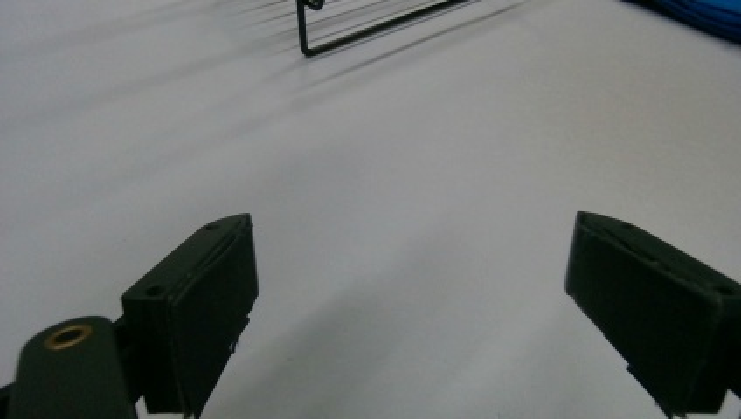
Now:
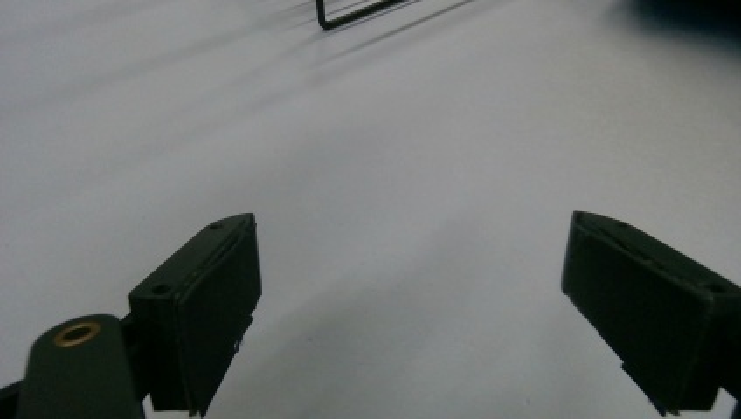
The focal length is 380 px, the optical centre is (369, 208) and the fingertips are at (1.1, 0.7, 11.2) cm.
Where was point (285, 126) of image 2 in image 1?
[268, 148]
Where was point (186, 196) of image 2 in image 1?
[171, 212]
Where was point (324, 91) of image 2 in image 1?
[306, 115]
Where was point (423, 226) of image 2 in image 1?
[406, 237]
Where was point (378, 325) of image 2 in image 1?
[368, 335]
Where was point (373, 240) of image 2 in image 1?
[358, 251]
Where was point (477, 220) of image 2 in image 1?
[458, 232]
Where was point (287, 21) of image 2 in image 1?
[269, 48]
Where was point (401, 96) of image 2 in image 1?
[381, 120]
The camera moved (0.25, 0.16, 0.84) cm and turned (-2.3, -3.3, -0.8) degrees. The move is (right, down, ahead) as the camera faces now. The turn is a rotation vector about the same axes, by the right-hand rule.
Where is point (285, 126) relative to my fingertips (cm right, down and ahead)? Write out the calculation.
Match in image 1: (268, 148)
Lens distortion: small
Without the rotation = (268, 148) rotated by (2.3, 3.3, 0.8) degrees = (291, 132)
Shift in x = 291 - 285 = 6 px, too small to triangulate
Estimated depth ≈ 17.8 cm
Right of the camera = (x - centre x) * depth / focal length = (285 - 369) * 17.8 / 380 = -3.9 cm
Down from the camera = (y - centre y) * depth / focal length = (126 - 208) * 17.8 / 380 = -3.8 cm
Offset = (right, down, depth) - fingertips = (-3.9, -3.8, 17.8) - (1.1, 0.7, 11.2) = (-5.0, -4.5, 6.6) cm
If I closed now, would that point be between the fingertips? no
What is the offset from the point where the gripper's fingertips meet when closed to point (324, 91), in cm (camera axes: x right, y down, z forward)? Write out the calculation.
Match in image 1: (306, 115)
Lens distortion: small
Without the rotation = (306, 115) rotated by (2.3, 3.3, 0.8) degrees = (329, 99)
Shift in y = 99 - 91 = 8 px, too small to triangulate
Estimated depth ≈ 19.2 cm
Right of the camera = (x - centre x) * depth / focal length = (324 - 369) * 19.2 / 380 = -2.3 cm
Down from the camera = (y - centre y) * depth / focal length = (91 - 208) * 19.2 / 380 = -5.9 cm
Offset = (right, down, depth) - fingertips = (-2.3, -5.9, 19.2) - (1.1, 0.7, 11.2) = (-3.4, -6.6, 8.0) cm
If I closed now, would that point be between the fingertips? no
